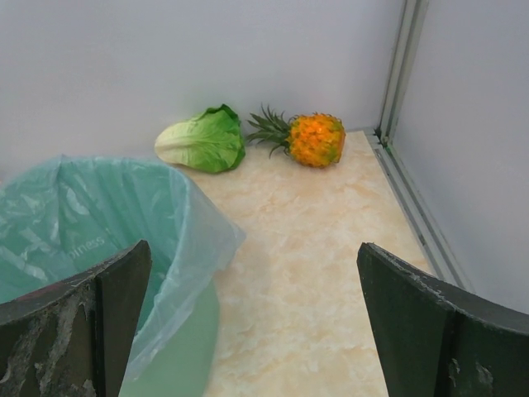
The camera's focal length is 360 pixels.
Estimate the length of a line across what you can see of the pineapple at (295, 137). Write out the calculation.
Real span ~ 18.5 cm
Opposite edges: (252, 133), (343, 143)
Apparent span = sqrt((343 - 252)**2 + (143 - 133)**2) = 92 px
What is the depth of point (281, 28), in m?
0.624
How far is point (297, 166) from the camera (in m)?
0.719
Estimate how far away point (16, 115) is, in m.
0.672
